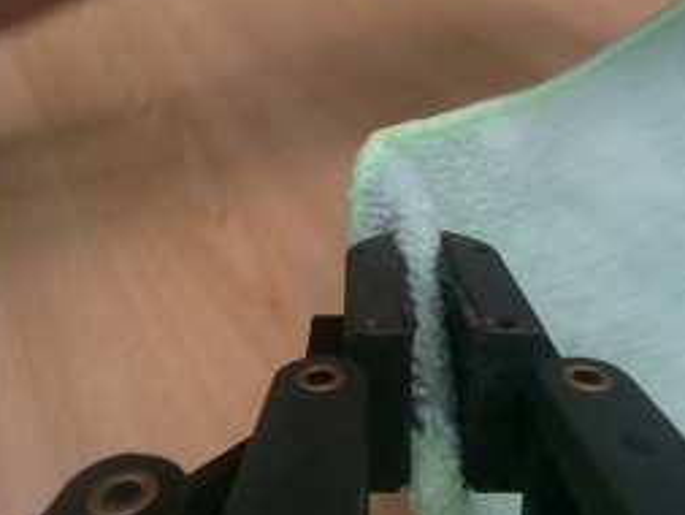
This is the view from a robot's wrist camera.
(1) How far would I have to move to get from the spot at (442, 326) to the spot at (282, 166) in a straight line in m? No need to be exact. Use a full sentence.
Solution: Going straight from the spot at (442, 326) to the spot at (282, 166) covers 0.13 m.
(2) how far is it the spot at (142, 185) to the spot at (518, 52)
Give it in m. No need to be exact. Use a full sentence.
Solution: The segment joining the spot at (142, 185) and the spot at (518, 52) has a length of 0.16 m.
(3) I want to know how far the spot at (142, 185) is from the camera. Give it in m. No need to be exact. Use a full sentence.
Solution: The distance between the lens and the spot at (142, 185) is 0.22 m.
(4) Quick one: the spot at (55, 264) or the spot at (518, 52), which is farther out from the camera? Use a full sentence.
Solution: Between the spot at (518, 52) and the spot at (55, 264), the object deeper in the scene is the spot at (518, 52).
